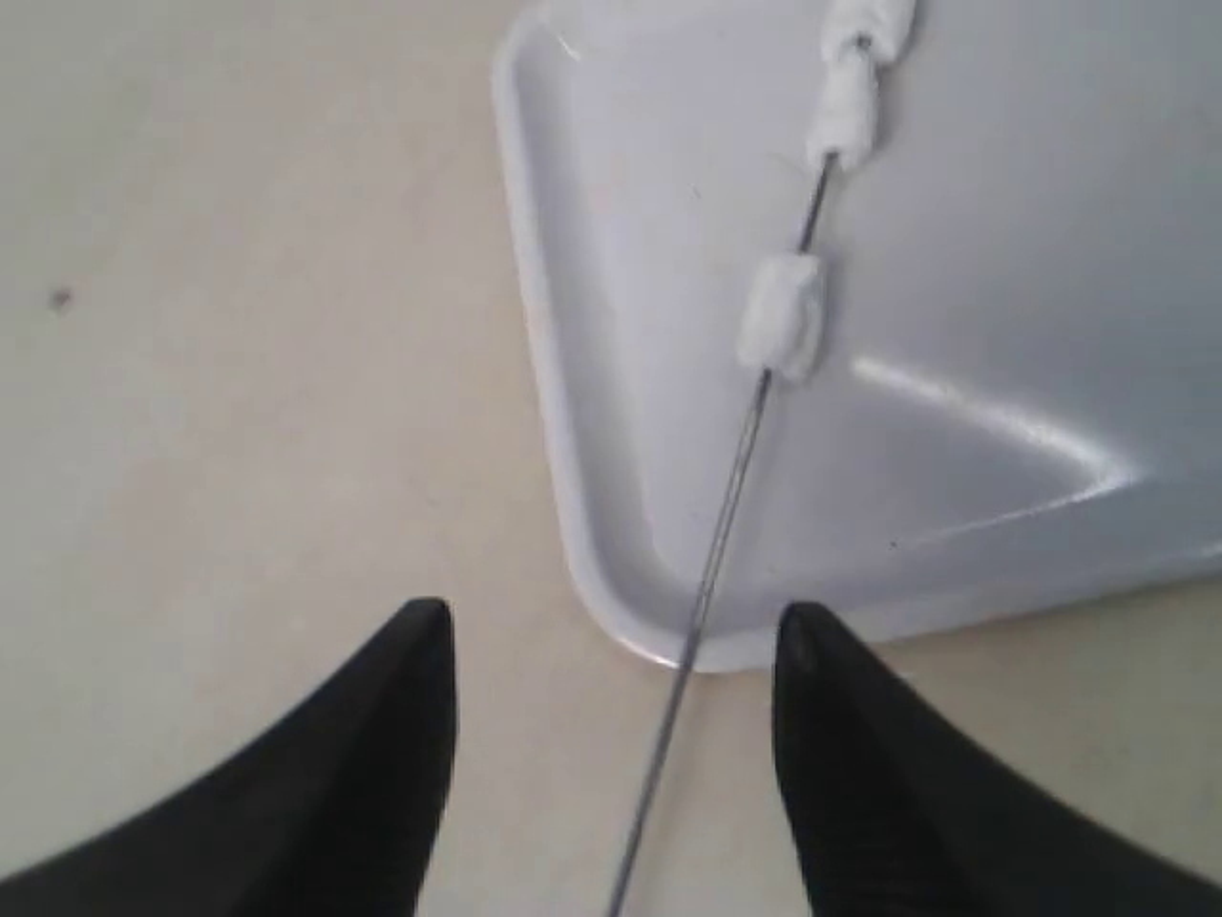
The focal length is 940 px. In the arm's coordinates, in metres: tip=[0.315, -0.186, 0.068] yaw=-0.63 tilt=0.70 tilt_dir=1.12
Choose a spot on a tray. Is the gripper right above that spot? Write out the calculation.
Tray: pixel (999, 447)
Where the gripper would land: (675, 694)
Gap right in the image ≈ 0.070 m
Gap up in the image ≈ 0.050 m
Image right, in the arm's axes = (cos(yaw), sin(yaw)) = (cos(-0.63), sin(-0.63)) = (0.808, -0.589)
Image up, in the arm's axes = (-sin(yaw), cos(yaw)) = (0.589, 0.808)
Move = gap right * image right + gap up * image up = 0.070 * (0.808, -0.589) + 0.050 * (0.589, 0.808) = (0.086, -0.001) m
Target = tip + move = (0.315, -0.186) + (0.086, -0.001) = (0.401, -0.187) m
Length of the move = sqrt(0.086^2 + (-0.001)^2) = 0.086 m
Lined up (within 0.02 m)? 0.086 >= 0.02, so no
